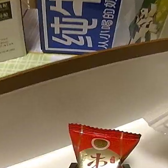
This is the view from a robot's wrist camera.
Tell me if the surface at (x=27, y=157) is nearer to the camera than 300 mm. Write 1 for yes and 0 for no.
1
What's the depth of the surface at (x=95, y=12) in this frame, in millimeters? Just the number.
252
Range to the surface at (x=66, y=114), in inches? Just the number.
6.9
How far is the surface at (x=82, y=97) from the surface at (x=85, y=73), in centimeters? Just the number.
2.6
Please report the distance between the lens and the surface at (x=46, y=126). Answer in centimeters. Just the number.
17.5
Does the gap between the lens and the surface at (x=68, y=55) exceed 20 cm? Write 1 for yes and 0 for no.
1
